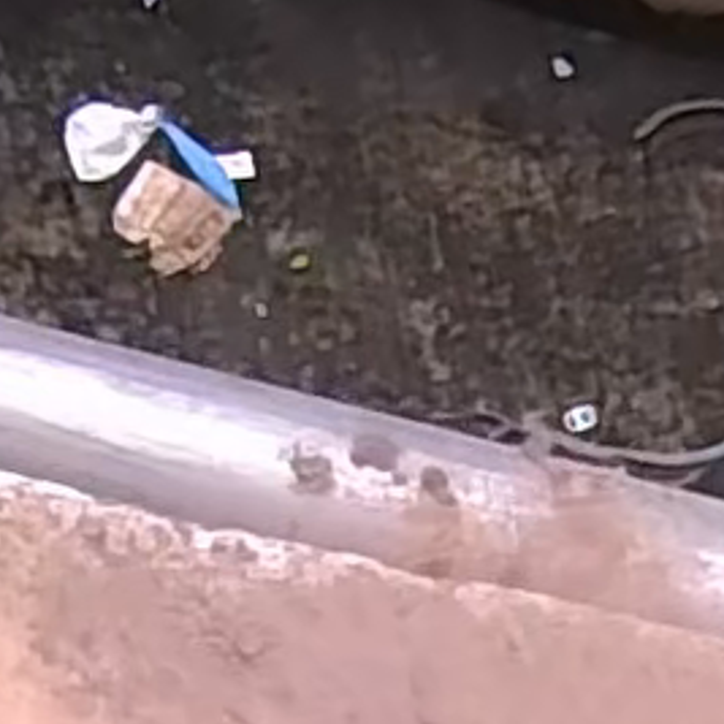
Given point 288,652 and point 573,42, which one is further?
point 573,42

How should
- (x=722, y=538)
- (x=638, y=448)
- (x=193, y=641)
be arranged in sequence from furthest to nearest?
1. (x=638, y=448)
2. (x=722, y=538)
3. (x=193, y=641)

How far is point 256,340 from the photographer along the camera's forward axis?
1.34 m

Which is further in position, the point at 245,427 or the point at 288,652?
the point at 245,427

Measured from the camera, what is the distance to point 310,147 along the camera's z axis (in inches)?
55.48

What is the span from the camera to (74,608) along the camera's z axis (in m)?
0.28

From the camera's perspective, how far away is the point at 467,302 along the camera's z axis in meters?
1.36

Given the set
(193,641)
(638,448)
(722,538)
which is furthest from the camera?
(638,448)

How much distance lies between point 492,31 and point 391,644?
120.5 cm

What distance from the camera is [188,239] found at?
53.55 inches

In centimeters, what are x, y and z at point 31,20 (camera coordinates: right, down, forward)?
(-27.7, -28.5, 143.5)

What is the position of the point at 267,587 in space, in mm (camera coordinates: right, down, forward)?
(-16, 38, 286)

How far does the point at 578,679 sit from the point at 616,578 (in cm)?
26.8

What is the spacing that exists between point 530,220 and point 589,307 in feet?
0.29

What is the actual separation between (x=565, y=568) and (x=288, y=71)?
3.109 ft

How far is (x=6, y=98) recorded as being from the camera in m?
1.41

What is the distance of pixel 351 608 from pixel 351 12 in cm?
121.0

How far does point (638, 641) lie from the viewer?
0.943ft

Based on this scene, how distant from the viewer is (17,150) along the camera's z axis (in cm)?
139.5

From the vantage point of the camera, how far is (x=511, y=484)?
1.810 ft

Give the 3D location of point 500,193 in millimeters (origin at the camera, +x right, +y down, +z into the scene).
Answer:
(113, -136, 1402)

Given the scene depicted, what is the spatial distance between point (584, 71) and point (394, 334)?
284 mm
